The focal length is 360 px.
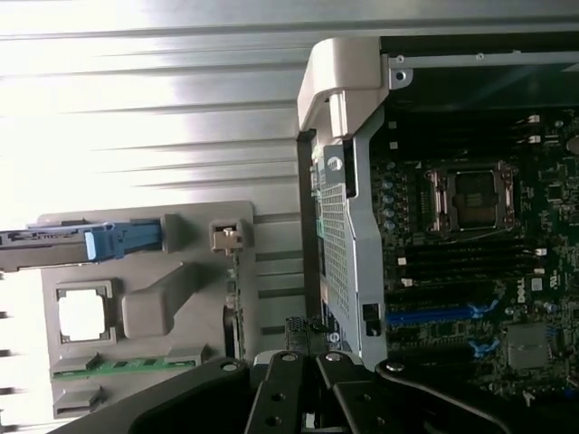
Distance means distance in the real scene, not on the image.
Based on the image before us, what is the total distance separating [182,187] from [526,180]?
36.2cm

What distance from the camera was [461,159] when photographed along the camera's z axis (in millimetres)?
364

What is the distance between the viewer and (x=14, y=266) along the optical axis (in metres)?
0.211

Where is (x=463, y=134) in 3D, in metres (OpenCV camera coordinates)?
(0.179, -0.089, 0.363)

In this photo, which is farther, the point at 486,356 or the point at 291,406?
the point at 486,356

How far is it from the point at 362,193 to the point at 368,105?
53mm

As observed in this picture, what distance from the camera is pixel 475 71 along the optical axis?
0.229 meters

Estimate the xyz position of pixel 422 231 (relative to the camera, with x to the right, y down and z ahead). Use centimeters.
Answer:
(13.7, 1.0, 36.6)

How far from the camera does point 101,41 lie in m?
0.360

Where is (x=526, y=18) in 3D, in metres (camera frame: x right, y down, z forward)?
(0.252, -0.214, 0.372)

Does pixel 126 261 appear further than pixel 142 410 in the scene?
Yes

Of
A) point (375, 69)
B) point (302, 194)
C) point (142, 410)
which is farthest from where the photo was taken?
point (302, 194)

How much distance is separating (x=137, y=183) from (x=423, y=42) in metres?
0.292

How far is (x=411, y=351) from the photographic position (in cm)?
37.0

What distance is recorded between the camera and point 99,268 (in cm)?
35.9

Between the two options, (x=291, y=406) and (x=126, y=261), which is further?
(x=126, y=261)

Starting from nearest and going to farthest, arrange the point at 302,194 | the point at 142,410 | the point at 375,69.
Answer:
the point at 142,410 < the point at 375,69 < the point at 302,194

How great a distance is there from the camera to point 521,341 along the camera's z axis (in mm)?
369

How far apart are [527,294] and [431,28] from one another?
11.81 inches

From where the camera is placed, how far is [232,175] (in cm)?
37.2

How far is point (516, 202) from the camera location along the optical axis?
1.218ft

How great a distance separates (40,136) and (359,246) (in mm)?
349

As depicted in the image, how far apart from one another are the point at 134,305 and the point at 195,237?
0.145m
